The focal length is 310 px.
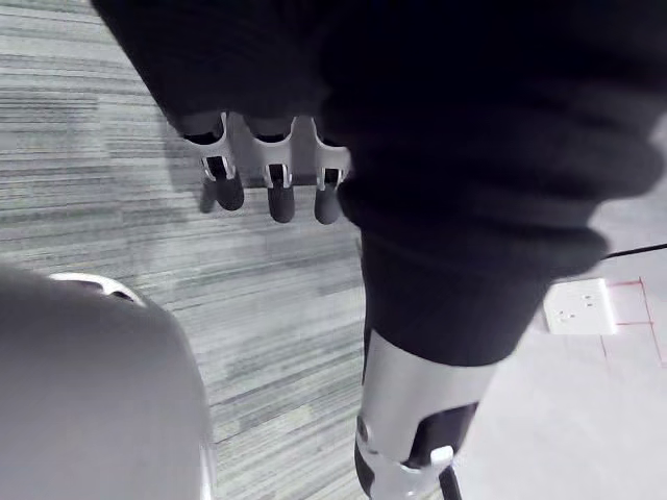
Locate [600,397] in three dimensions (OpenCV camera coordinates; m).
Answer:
(0.420, 0.221, 0.503)

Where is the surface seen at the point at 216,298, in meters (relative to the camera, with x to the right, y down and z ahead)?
(-0.224, 0.069, 0.570)

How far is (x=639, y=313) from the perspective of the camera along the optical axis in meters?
0.45

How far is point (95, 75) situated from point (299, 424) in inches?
28.16

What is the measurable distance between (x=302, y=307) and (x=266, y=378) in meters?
0.15

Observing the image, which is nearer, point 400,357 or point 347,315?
point 400,357

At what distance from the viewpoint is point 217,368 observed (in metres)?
0.56

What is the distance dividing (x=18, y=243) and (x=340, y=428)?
625 millimetres

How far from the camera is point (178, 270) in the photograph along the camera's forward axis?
544mm

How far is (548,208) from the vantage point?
4.8 centimetres

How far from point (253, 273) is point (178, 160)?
0.795 feet

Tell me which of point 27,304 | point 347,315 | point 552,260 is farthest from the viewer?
point 347,315

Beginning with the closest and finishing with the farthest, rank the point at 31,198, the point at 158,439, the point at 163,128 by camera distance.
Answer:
the point at 158,439 < the point at 31,198 < the point at 163,128

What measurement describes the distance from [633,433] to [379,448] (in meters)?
0.62

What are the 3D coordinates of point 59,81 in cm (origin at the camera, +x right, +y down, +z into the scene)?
(-44.4, -28.3, 49.5)

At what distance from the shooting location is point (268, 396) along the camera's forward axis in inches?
23.38

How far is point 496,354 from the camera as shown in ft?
0.21

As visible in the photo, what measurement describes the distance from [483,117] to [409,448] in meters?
0.09

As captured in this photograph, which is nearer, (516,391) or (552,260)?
(552,260)

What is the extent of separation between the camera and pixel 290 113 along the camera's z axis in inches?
2.95

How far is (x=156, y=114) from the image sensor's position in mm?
558

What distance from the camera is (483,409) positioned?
27.53 inches

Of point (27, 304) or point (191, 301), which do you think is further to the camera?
point (191, 301)
